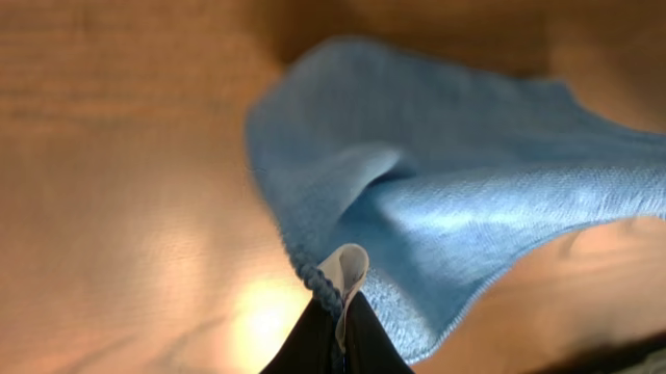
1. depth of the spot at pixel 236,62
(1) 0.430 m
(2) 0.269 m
2
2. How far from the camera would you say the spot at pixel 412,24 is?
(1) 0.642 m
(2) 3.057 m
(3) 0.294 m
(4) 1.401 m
3
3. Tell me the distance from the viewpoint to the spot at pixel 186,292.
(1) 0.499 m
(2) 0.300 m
2
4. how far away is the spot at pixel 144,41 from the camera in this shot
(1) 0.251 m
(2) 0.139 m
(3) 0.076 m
1
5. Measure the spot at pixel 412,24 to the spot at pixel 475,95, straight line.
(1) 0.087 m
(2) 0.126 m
1
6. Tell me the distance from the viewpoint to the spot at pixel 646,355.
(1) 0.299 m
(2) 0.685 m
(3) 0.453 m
3
